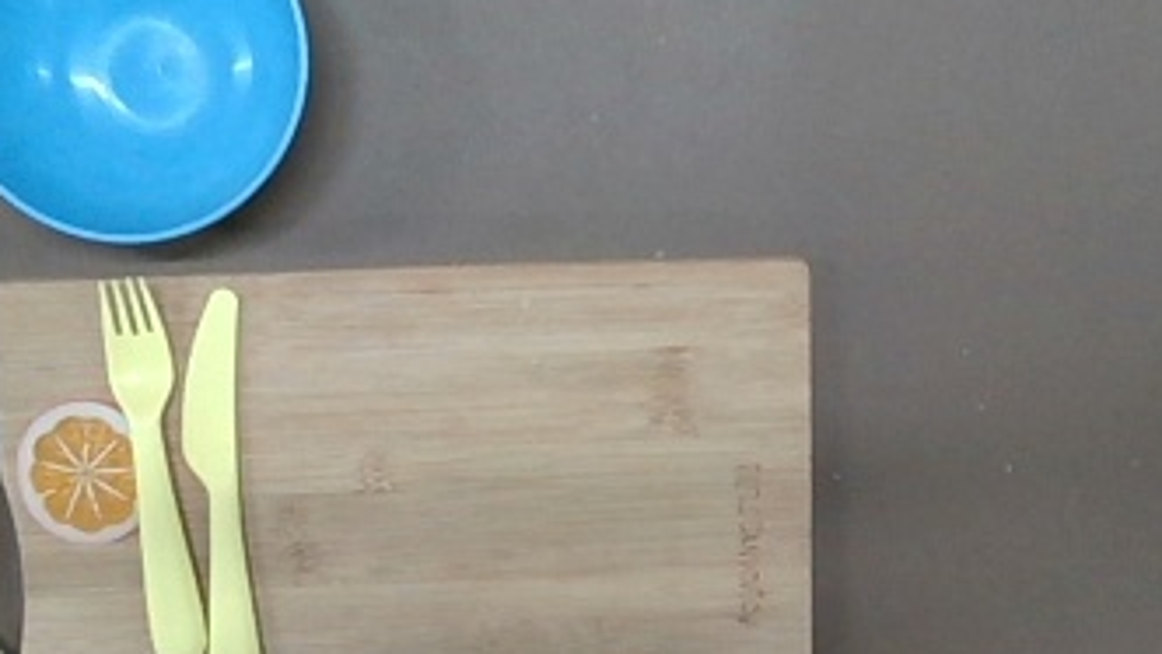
> Find the true width of the orange at (78,466).
About 0.047 m, judging by the image.
> Tell me the distance from the camera to the blue bowl at (117,19).
About 0.522 m.
